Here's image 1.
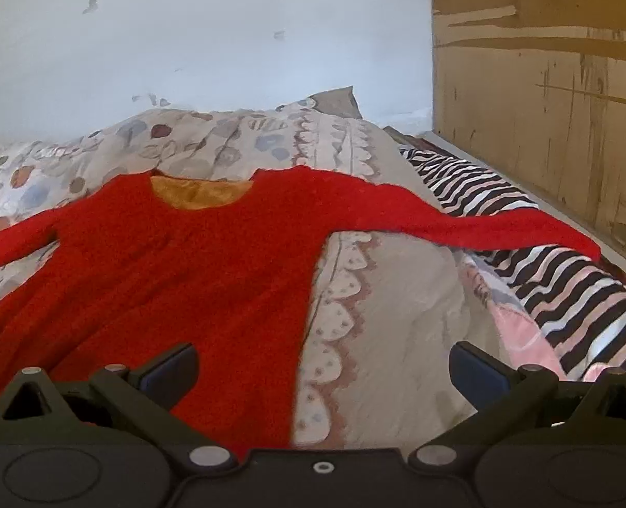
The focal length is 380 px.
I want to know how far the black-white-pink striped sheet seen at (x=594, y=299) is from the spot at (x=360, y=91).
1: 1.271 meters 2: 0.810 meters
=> 1
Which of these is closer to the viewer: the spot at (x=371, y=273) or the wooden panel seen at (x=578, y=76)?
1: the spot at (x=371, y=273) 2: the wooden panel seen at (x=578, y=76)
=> 1
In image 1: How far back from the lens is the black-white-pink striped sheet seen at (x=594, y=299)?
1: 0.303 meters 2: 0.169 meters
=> 1
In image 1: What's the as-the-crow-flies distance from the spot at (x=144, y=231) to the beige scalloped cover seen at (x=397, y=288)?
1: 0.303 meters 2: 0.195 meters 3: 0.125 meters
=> 1
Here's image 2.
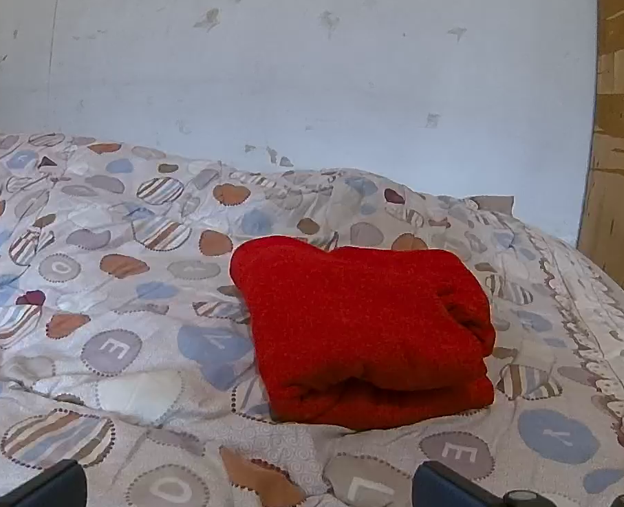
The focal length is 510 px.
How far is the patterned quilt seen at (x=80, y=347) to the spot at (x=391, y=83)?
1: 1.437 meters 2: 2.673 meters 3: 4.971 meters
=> 1
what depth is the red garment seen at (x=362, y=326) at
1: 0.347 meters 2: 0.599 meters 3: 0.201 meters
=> 1
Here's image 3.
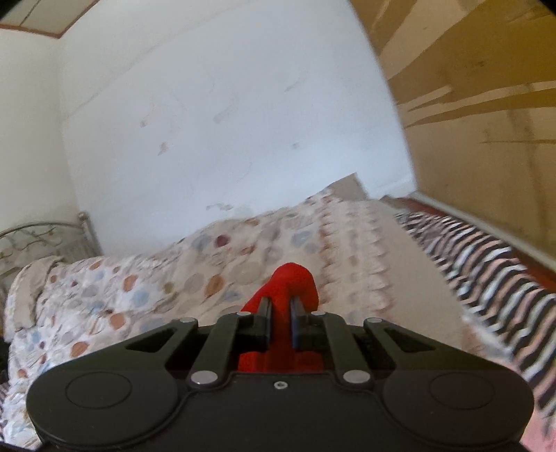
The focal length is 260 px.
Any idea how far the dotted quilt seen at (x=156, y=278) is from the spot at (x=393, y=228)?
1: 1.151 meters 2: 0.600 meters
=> 2
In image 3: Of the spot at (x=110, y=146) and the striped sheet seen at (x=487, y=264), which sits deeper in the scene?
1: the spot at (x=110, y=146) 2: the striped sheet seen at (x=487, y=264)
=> 1
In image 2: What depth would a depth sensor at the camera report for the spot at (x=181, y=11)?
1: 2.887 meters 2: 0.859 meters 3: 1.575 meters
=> 3
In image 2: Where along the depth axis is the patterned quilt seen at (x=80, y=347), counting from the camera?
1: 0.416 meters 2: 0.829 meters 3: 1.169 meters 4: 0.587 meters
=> 1
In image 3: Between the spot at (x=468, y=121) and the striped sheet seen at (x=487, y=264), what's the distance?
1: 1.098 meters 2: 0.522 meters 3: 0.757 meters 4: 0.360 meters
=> 2
